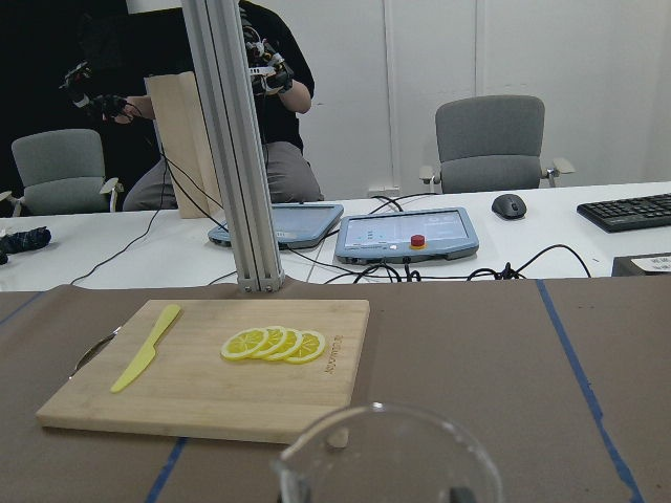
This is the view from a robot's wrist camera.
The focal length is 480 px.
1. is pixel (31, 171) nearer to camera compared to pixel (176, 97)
No.
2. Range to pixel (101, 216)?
1.52 meters.
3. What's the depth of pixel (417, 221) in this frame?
1.13 meters.
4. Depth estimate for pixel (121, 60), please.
1.25 meters.
